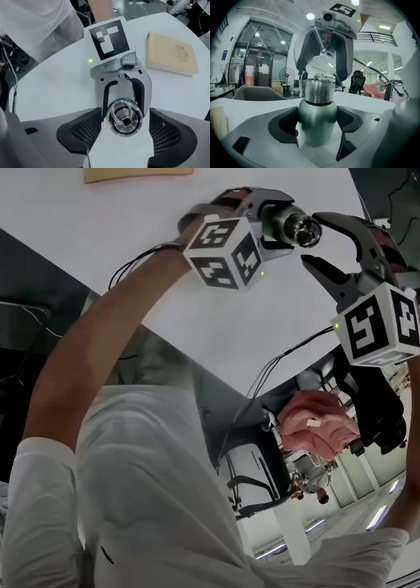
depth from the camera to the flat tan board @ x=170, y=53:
8.2 inches
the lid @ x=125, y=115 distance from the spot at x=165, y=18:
22.7 inches
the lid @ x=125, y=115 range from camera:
4.5 inches
